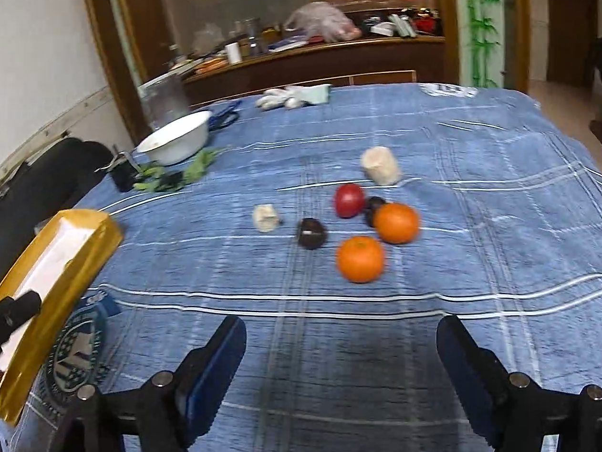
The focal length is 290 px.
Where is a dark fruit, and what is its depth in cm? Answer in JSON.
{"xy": [313, 235], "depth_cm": 23.6}
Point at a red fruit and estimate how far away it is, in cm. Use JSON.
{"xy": [349, 196], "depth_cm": 25.5}
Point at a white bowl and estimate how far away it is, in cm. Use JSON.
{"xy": [177, 140], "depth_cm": 39.9}
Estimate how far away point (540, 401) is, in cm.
5.8
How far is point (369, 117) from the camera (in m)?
0.433
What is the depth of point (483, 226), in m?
0.222
